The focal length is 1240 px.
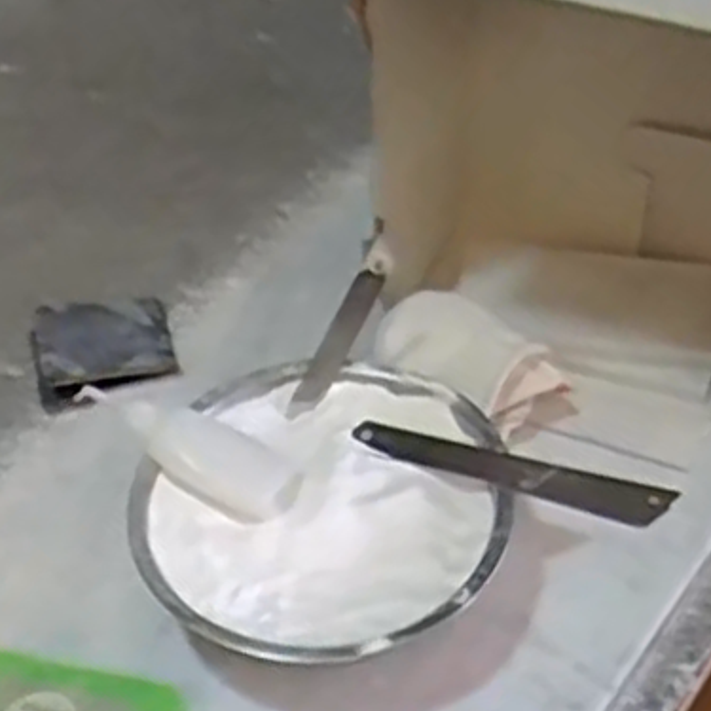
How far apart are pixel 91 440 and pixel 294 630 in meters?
0.190

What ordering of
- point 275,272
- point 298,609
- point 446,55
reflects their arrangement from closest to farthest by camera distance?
point 298,609 < point 446,55 < point 275,272

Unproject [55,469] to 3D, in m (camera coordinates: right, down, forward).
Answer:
(-0.151, 0.058, 0.640)

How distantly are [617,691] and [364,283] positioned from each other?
0.222 m

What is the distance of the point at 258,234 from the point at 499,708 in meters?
0.365

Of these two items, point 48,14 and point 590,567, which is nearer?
point 590,567

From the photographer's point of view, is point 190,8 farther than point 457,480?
Yes

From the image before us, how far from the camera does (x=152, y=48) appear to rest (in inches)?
38.12

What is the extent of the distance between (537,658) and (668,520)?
10.8 centimetres

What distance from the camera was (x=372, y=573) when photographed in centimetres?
52.6

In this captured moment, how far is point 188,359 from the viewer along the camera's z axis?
2.258 feet

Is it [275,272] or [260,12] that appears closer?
[275,272]

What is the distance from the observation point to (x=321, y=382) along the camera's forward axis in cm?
60.6

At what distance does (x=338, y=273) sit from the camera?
2.362ft

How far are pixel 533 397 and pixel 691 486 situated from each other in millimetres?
91

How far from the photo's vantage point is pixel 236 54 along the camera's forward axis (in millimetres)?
947

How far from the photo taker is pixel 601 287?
0.717 meters

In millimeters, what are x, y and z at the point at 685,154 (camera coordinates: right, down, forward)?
(176, -107, 659)

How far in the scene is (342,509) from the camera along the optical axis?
54.4 centimetres

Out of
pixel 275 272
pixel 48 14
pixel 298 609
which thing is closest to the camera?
pixel 298 609

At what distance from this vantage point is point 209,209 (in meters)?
0.815

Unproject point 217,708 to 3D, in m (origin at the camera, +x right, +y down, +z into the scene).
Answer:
(-0.059, 0.150, 0.526)

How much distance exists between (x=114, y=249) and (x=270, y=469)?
27.2 cm
